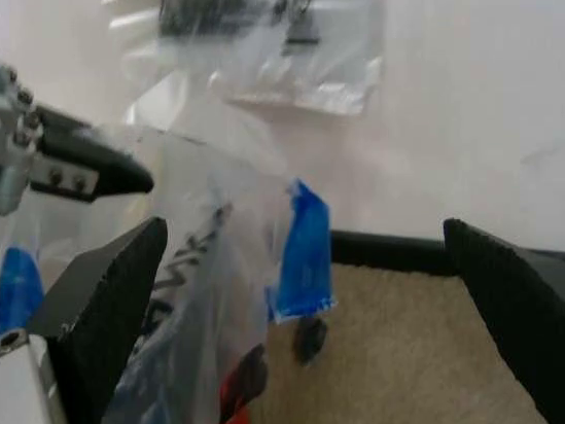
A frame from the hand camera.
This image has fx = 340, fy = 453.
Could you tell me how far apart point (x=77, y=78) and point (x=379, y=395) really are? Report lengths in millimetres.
My estimate is 545 mm.

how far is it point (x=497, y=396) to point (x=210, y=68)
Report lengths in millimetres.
Estimated: 453 mm.

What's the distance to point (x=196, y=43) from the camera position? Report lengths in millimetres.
Looks like 394 mm.

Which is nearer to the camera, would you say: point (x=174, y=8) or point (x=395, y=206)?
Closer: point (x=174, y=8)

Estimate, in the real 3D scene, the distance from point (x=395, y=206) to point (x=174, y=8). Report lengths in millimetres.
Somewhere around 338 mm.

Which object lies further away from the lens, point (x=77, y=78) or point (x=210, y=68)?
point (x=77, y=78)

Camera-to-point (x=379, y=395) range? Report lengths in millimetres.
418 mm from the camera.

